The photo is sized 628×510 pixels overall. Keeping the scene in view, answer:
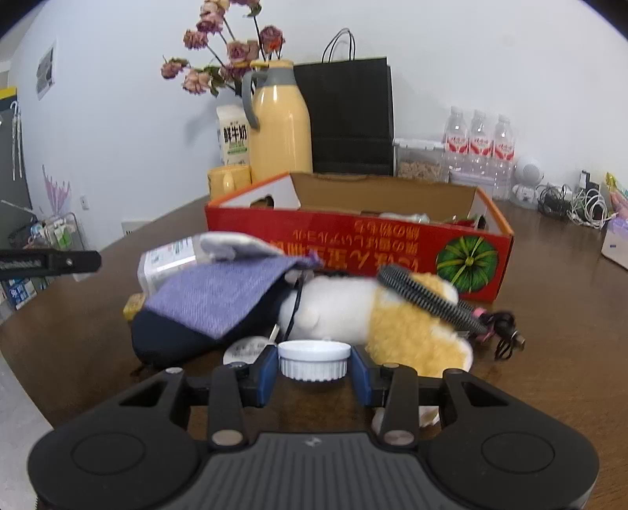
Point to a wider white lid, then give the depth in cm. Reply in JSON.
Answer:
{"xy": [314, 359], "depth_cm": 12.1}

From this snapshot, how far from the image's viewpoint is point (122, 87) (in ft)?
2.726

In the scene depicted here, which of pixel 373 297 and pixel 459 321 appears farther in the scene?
pixel 373 297

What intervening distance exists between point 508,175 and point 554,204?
0.480 feet

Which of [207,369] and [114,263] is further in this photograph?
[114,263]

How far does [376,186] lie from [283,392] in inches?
15.04

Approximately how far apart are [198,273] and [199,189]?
873 millimetres

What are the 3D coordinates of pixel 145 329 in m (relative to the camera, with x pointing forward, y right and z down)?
(0.196, -0.130, 0.036)

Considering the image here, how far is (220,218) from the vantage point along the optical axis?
0.322 meters

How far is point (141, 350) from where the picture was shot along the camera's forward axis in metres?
0.184

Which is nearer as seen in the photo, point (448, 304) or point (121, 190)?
point (448, 304)

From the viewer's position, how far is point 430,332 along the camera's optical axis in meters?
0.146

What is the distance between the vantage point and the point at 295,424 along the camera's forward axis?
160 mm

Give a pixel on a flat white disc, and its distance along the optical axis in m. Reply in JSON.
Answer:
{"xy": [247, 349], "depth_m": 0.199}

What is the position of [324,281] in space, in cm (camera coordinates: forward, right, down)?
(20.2, 0.6, -0.1)

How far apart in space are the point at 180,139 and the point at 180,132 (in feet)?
0.090

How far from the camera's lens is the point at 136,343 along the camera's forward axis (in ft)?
0.619

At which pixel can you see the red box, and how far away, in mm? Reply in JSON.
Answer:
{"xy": [361, 239], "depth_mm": 270}

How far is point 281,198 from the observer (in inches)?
18.57

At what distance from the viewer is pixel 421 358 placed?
13.4 cm
